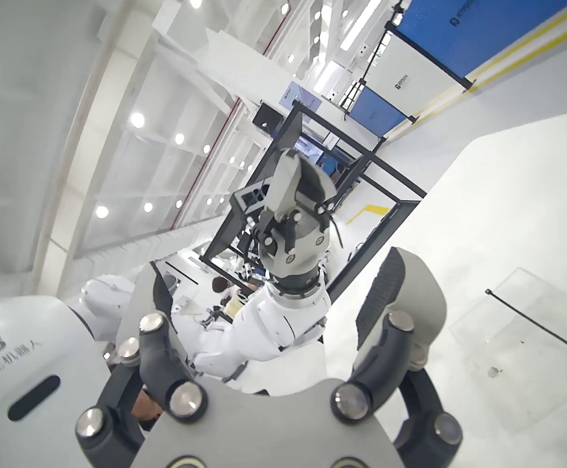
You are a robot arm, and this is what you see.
Between pixel <482, 77> and pixel <455, 110>, what's the distance, in cm? No need to be exact. Spell it out.
Answer: Forty-five centimetres.
Please estimate how far pixel <270, 96> lies from pixel <467, 282>. Use cm. No need to be exact. Spell it out.
Answer: Three hundred fifty-five centimetres.
For this photo, is pixel <101, 39> or pixel <161, 62> closer to the camera?
Answer: Pixel <101, 39>.
What's nearer the camera in this picture, pixel <312, 102> or pixel <455, 110>?
Answer: Pixel <455, 110>.
Does the camera see pixel <270, 96> at a greater distance than pixel <467, 282>? Yes or no?
Answer: Yes.
I want to know how far pixel <482, 77> is from the camera. Use cm. No need to be exact. Spell it out.
Answer: Two hundred thirty-seven centimetres.
